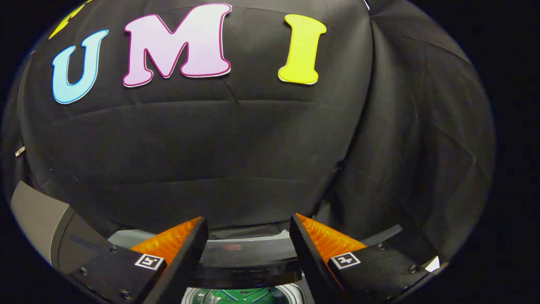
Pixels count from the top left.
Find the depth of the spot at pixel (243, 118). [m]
0.538 meters
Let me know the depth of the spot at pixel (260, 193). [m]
0.727 meters
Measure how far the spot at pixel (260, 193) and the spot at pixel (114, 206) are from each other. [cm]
76.2 centimeters
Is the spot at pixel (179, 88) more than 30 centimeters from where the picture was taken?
yes
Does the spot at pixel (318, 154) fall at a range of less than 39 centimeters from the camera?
no
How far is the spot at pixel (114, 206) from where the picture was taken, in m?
0.547 meters
